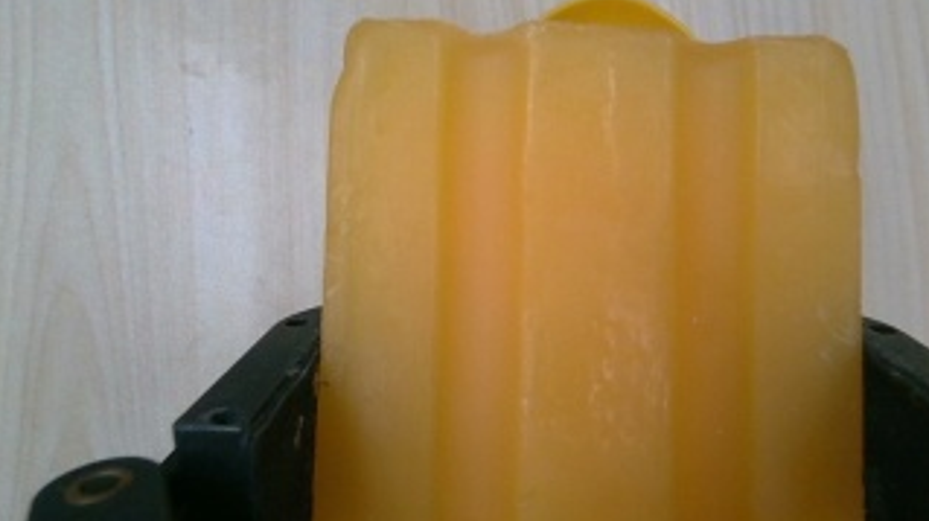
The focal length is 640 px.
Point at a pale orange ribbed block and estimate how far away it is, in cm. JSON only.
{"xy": [598, 208], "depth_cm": 7.4}
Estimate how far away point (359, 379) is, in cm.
7.5
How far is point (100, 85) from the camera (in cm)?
19.9
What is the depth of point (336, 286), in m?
0.08
